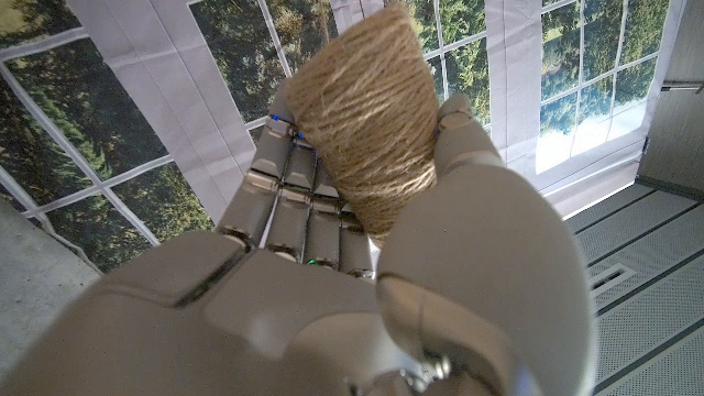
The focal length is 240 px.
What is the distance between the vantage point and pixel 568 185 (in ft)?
2.673

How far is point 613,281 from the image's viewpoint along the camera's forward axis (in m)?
1.281

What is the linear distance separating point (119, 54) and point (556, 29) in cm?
92.1

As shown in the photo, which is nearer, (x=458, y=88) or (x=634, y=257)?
(x=458, y=88)

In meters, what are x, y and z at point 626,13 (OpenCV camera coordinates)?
(0.704, -0.464, 0.638)

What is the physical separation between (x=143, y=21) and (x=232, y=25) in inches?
5.26

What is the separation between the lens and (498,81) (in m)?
0.611

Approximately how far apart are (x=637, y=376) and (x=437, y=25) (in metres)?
1.495

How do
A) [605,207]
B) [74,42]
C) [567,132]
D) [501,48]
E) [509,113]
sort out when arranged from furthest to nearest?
[605,207] → [567,132] → [509,113] → [501,48] → [74,42]

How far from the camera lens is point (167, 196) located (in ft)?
1.670

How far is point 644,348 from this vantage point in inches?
42.13

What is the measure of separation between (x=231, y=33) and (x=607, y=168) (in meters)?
1.167

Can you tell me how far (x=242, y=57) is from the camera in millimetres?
453

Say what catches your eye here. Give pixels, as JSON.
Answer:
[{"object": "spool", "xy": [369, 111]}]

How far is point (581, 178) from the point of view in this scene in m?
0.821

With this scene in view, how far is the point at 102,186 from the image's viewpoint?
0.463 meters

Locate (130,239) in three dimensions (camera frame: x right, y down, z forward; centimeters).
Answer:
(-47.7, 6.4, 51.6)

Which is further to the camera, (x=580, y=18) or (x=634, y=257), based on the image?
(x=634, y=257)
